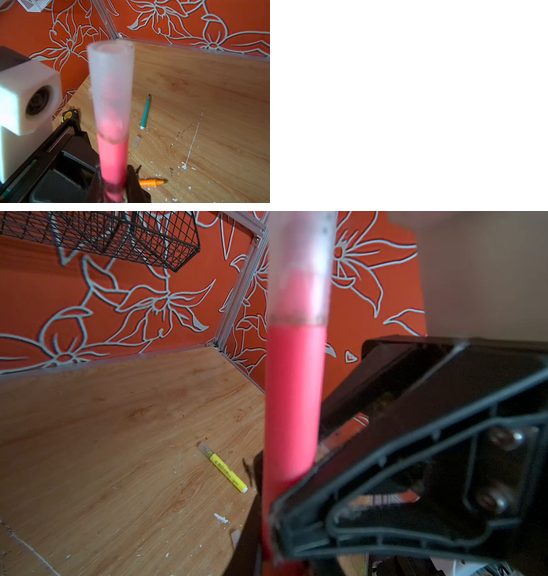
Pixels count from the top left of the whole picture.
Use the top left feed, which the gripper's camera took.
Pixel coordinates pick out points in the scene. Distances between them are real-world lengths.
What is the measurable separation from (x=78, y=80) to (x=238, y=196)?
71.9cm

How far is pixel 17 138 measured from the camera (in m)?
0.08

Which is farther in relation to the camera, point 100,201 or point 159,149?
point 159,149

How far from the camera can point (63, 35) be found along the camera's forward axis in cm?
57.1

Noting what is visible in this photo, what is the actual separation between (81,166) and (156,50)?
581 millimetres

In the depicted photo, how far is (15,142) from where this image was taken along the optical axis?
0.08 meters

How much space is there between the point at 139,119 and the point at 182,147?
0.15 meters

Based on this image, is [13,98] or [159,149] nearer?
[13,98]

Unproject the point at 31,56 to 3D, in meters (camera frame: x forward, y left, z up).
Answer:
(0.500, 0.429, 0.177)

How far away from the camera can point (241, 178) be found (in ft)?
1.13

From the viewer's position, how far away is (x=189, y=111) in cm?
44.7

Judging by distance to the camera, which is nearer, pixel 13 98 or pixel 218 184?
pixel 13 98

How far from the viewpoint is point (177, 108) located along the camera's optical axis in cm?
46.3

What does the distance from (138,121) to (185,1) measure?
1.317ft

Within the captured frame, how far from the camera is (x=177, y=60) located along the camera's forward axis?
0.55 m

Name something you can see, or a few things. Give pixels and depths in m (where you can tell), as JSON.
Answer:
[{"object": "teal pen", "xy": [145, 112], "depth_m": 0.480}, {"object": "clear cap", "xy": [111, 90]}]

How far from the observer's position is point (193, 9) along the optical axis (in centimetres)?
46.4

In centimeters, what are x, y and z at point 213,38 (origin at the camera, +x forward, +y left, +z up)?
(51.0, -26.8, 20.7)
